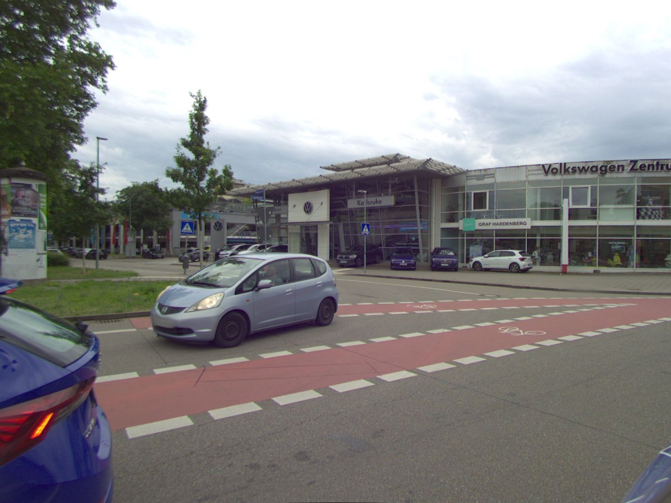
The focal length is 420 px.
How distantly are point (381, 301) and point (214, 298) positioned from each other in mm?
6967

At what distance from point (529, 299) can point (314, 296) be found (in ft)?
26.9

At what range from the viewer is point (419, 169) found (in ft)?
98.9

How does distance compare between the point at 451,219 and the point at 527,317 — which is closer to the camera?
the point at 527,317

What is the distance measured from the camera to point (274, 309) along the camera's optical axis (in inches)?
292

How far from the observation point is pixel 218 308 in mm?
6519

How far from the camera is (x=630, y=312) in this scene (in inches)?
413

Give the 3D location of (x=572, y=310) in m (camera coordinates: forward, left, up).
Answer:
(10.91, -6.23, -1.49)

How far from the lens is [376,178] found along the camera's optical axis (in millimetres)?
34171

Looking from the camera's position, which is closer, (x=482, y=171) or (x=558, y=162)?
(x=558, y=162)

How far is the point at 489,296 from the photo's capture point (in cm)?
1407

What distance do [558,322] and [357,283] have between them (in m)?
11.0

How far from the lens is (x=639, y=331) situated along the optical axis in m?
7.86

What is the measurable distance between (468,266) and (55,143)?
28.0 metres

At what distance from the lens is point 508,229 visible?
31140mm

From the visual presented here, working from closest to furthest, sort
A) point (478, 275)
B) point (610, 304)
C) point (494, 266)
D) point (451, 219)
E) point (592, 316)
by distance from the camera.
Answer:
1. point (592, 316)
2. point (610, 304)
3. point (478, 275)
4. point (494, 266)
5. point (451, 219)

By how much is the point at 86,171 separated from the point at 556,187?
104 feet

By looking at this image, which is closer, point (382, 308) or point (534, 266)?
point (382, 308)

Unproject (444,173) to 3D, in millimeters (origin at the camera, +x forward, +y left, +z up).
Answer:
(32191, -8482, 5817)

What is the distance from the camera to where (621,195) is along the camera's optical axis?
2972 centimetres

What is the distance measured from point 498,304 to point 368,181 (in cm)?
2710

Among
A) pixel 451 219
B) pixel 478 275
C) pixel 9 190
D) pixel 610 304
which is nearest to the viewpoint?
pixel 610 304

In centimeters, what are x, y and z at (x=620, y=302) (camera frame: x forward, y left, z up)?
(1290, -886, -151)
